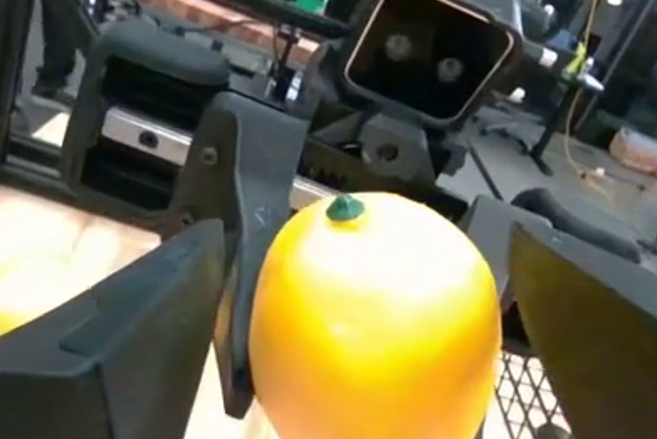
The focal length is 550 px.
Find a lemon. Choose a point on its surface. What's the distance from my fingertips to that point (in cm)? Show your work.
Where the fingertips would meet: pixel (380, 250), depth ≈ 10.9 cm
Lemon: pixel (375, 303), depth ≈ 9.3 cm
Forward = object depth - fingertip depth = 9.3 - 10.9 = -1.6 cm
Right of the fingertips ≈ -0.2 cm
Down from the fingertips ≈ 0.6 cm
Total distance = √(forward² + right² + down²) = √((-1.6)² + (-0.2)² + 0.6²) = 1.7 cm
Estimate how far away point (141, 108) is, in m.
0.174
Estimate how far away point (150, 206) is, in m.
0.179
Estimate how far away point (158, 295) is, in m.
0.074
